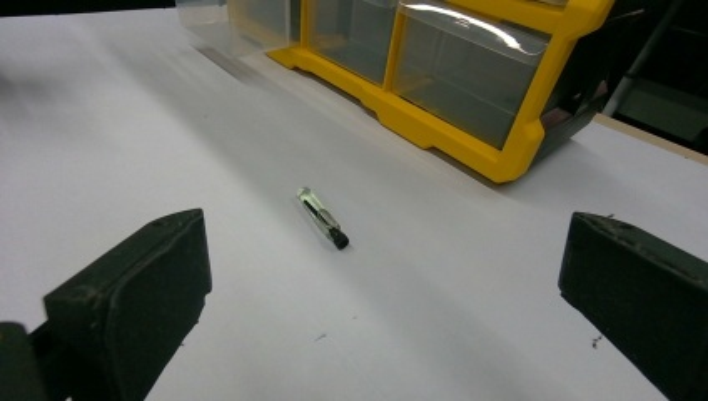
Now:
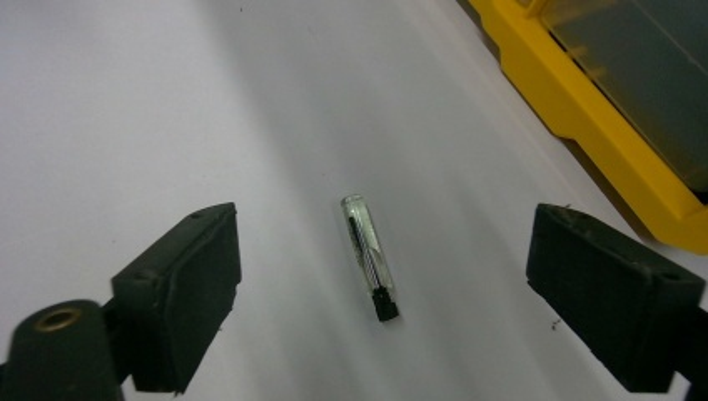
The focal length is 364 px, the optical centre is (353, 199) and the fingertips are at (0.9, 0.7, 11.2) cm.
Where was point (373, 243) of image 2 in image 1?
[321, 206]
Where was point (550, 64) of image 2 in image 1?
[406, 110]
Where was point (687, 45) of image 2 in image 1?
[476, 93]
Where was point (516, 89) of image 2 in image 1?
[393, 132]
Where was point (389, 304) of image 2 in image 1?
[342, 236]
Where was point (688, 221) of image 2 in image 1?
[500, 160]
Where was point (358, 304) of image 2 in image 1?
[320, 245]
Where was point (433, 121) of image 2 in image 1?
[345, 152]
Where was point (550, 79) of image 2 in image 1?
[408, 117]
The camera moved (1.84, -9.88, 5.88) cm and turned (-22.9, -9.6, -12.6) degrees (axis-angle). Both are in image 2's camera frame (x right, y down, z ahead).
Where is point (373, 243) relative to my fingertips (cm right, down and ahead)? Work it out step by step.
In image 1: (321, 206)
Lens distortion: small
Corrected for the turn = (321, 206) rotated by (22.9, 9.6, 12.6) degrees = (399, 53)
Shift in y = 53 - 243 = -190 px
Pixels from centre = 53 - 199 = -146 px
Depth = (focal length · move down - pixels from centre · move ahead) / shift = (364 · (-9.88) - (-146) · 5.88) / (-190) = (-3596.32 - (-858.48)) / (-190) = -2737.84 / (-190) = 14.4 cm
Right of the camera = (x - centre x) · depth / focal length = (373 - 353) · 14.4 / 364 = 0.8 cm
Down from the camera = (y - centre y) · depth / focal length = (243 - 199) · 14.4 / 364 = 1.7 cm
Offset = (right, down, depth) - fingertips = (0.8, 1.7, 14.4) - (0.9, 0.7, 11.2) = (-0.1, 1.0, 3.2) cm
Between the fingers? no
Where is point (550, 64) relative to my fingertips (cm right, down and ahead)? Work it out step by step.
In image 1: (406, 110)
Lens distortion: small
Corrected for the turn = (406, 110) rotated by (22.9, 9.6, 12.6) degrees = (531, -54)
Shift in y = -54 - 64 = -118 px
Pixels from centre = -54 - 199 = -253 px
Depth = (focal length · move down - pixels from centre · move ahead) / shift = (364 · (-9.88) - (-253) · 5.88) / (-118) = (-3596.32 - (-1487.64)) / (-118) = -2108.68 / (-118) = 17.9 cm
Right of the camera = (x - centre x) · depth / focal length = (550 - 353) · 17.9 / 364 = 9.7 cm
Down from the camera = (y - centre y) · depth / focal length = (64 - 199) · 17.9 / 364 = -6.6 cm
Offset = (right, down, depth) - fingertips = (9.7, -6.6, 17.9) - (0.9, 0.7, 11.2) = (8.8, -7.3, 6.7) cm
Between the fingers? no
